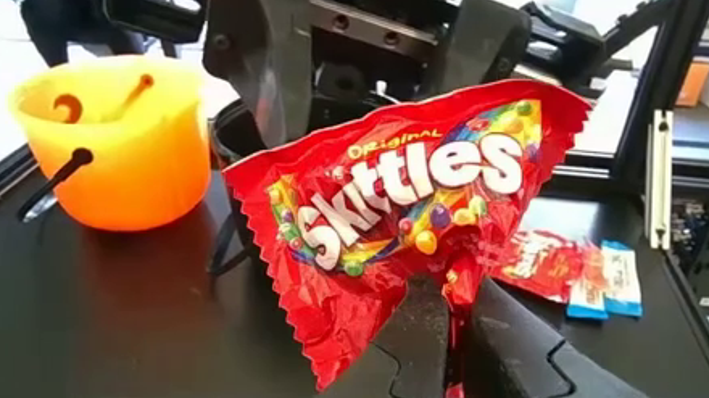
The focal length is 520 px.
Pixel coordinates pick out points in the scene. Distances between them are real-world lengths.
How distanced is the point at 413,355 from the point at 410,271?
3.8cm

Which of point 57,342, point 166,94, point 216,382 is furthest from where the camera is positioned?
point 166,94

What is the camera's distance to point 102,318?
17.56 inches

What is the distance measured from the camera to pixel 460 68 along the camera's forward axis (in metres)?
0.173

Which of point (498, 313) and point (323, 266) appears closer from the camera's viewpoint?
point (498, 313)

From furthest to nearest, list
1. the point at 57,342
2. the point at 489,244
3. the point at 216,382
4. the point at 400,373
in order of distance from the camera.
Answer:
1. the point at 57,342
2. the point at 216,382
3. the point at 489,244
4. the point at 400,373

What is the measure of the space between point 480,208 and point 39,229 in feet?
1.855

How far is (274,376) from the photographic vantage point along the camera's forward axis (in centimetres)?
39.7

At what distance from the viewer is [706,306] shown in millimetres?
682

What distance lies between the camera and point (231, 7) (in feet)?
0.574

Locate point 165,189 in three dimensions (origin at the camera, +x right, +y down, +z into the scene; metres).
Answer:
(-0.182, -0.009, 0.514)

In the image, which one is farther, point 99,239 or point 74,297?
point 99,239

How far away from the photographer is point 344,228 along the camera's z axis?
114 millimetres

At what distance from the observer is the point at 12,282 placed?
0.482 metres

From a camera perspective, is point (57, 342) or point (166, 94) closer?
point (57, 342)

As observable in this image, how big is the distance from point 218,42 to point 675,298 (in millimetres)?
472

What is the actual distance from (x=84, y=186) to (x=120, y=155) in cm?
4.9

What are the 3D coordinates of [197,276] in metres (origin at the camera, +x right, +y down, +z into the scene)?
(-0.145, 0.072, 0.490)

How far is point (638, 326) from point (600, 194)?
218mm

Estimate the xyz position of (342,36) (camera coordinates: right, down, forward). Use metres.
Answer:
(-0.004, -0.061, 0.198)

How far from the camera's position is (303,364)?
0.406 m

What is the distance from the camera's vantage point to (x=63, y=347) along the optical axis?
42.0cm

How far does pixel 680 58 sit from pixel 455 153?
54.9cm
